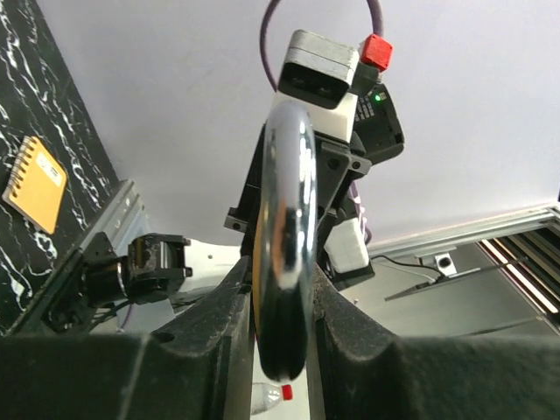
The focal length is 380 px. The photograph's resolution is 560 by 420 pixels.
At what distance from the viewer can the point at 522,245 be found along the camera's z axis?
10.519 feet

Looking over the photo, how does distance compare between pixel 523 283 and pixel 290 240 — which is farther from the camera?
pixel 523 283

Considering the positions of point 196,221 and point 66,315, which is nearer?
point 66,315

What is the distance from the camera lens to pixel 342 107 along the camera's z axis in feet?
0.842

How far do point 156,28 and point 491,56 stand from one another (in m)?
0.603

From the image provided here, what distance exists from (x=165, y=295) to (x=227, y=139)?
1.146ft

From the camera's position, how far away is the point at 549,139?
0.790m

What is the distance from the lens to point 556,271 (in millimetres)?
2845

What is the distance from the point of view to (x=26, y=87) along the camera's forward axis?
1.679 ft

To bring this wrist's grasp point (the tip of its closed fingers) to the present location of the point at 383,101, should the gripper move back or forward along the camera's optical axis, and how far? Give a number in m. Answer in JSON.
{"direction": "forward", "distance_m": 0.168}

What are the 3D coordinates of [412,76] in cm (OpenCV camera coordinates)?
(24.8, -24.9, 70.1)

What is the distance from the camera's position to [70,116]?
1.993 feet

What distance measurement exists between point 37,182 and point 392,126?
1.415 ft

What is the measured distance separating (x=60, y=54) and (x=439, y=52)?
65.4 cm

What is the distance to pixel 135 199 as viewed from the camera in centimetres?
78.4

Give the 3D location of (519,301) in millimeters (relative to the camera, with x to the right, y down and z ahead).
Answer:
(2071, 791, 3207)

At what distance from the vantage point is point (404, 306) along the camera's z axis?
340.7 cm

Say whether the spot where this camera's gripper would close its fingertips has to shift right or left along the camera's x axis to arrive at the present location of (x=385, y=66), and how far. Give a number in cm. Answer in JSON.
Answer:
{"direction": "right", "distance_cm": 6.7}

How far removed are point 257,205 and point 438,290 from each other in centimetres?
362.2

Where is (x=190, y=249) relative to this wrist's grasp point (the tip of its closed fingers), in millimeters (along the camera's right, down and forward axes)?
(-125, 37, 383)

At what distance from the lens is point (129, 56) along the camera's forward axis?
0.660 m

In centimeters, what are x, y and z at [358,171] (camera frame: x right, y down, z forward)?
(5.5, -2.7, 26.5)

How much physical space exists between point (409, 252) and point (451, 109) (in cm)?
33.2

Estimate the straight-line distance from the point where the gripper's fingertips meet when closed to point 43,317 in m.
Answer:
0.416

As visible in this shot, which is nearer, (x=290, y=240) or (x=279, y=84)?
(x=290, y=240)

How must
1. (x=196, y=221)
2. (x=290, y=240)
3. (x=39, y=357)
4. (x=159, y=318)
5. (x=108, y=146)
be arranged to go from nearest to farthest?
(x=39, y=357) < (x=290, y=240) < (x=108, y=146) < (x=159, y=318) < (x=196, y=221)

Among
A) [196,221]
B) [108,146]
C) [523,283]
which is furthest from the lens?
[523,283]
